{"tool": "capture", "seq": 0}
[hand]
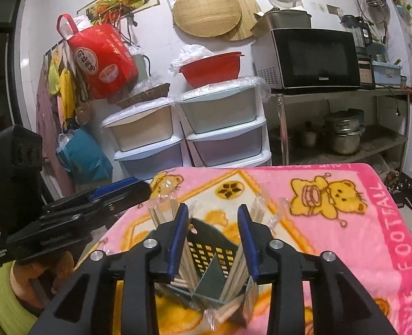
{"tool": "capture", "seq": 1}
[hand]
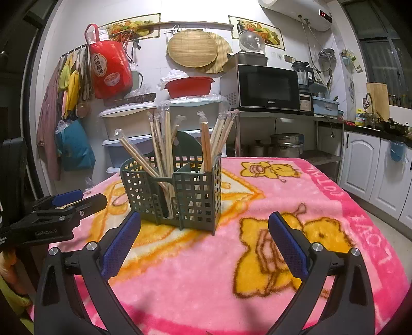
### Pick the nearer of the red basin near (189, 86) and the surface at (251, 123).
The red basin near (189, 86)

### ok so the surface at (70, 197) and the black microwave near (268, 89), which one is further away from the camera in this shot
The black microwave near (268, 89)

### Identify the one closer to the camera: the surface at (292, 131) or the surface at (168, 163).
The surface at (168, 163)

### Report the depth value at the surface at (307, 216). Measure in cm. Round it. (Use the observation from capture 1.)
Roughly 25 centimetres

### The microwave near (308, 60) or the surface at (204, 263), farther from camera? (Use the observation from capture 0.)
The microwave near (308, 60)

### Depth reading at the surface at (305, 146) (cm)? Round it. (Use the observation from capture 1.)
Roughly 141 centimetres

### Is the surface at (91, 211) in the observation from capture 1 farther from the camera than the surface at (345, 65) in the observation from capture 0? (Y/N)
N

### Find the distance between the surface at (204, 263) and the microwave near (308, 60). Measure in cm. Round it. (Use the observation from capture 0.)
Roughly 76 centimetres

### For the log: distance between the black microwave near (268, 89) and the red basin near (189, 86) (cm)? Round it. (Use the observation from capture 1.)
Roughly 45 centimetres

